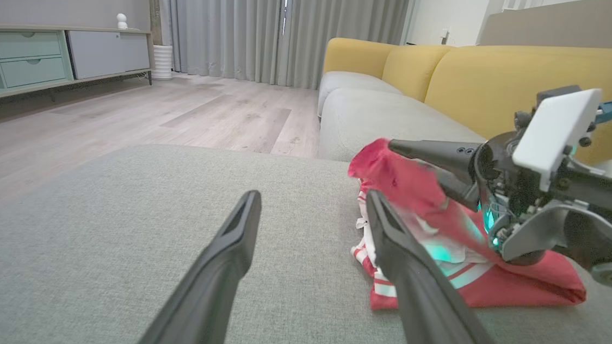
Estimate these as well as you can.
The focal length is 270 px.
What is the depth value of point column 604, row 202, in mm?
129 millimeters
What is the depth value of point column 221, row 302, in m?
0.066 meters
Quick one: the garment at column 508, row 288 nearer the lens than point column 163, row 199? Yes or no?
yes
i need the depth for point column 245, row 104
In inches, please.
93.3 inches
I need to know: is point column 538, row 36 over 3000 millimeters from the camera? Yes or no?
no
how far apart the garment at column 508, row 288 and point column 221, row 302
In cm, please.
25.6 centimeters
